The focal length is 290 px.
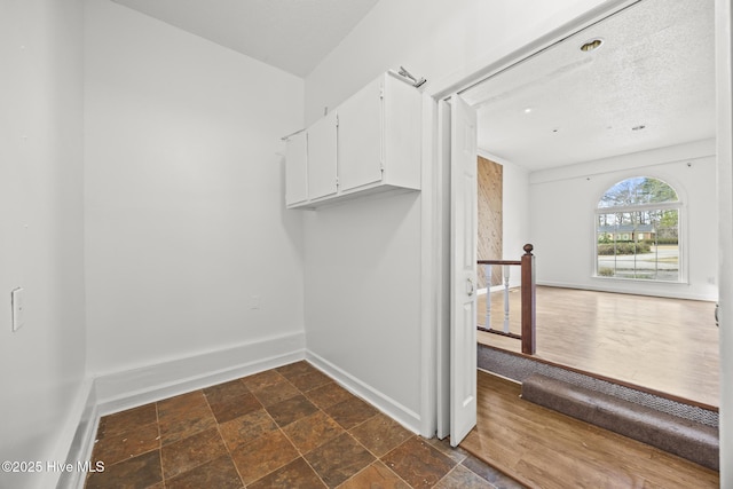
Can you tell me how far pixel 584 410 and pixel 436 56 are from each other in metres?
2.60

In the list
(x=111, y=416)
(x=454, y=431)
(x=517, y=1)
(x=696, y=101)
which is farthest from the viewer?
(x=696, y=101)

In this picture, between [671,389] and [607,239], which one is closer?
[671,389]

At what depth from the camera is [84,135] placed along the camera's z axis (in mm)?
2105

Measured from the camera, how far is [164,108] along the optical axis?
242cm

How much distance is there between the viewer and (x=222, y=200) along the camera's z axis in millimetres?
2684

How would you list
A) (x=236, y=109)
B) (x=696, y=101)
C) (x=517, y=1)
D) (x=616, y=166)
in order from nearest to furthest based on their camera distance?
(x=517, y=1) < (x=236, y=109) < (x=696, y=101) < (x=616, y=166)

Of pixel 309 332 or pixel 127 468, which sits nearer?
pixel 127 468

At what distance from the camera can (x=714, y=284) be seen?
17.7 ft

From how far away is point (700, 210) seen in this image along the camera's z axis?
5523 mm

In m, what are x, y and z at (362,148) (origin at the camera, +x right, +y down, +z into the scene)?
(-0.03, -0.63, 1.90)

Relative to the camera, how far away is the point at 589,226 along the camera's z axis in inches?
271

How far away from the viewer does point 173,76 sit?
2.47 m

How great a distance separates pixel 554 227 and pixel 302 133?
7.19 metres

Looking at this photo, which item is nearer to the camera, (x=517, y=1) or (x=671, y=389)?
(x=517, y=1)

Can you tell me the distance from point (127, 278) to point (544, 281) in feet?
28.0

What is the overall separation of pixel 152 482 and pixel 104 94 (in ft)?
8.59

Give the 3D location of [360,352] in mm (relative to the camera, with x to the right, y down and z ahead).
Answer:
(-52, 888, 2383)

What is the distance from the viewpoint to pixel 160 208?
240 cm

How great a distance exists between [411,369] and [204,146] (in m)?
2.55

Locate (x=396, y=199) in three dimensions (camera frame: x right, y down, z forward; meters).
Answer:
(0.22, -0.32, 2.06)

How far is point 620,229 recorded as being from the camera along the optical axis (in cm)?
656

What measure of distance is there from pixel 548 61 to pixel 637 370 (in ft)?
9.46
